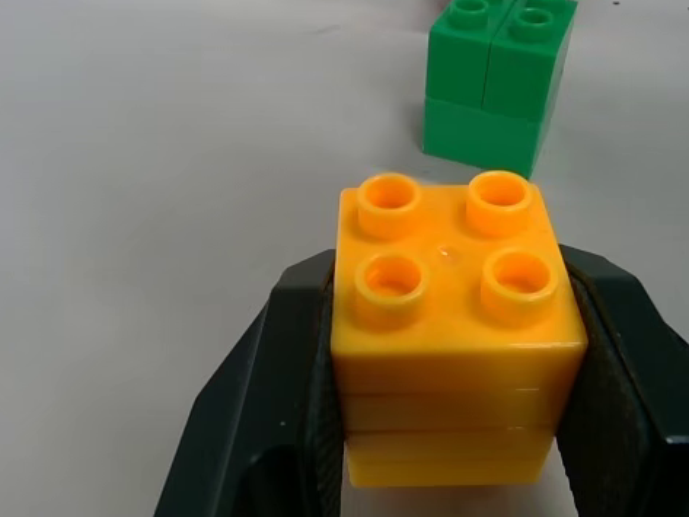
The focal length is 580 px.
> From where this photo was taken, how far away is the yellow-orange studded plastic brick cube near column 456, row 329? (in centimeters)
7.2
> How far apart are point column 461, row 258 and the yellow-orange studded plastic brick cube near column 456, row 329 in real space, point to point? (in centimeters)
1.3
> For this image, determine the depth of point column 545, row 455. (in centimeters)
9.0
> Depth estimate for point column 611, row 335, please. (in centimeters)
6.8
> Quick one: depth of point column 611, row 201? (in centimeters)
14.3
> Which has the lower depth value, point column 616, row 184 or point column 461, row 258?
point column 461, row 258
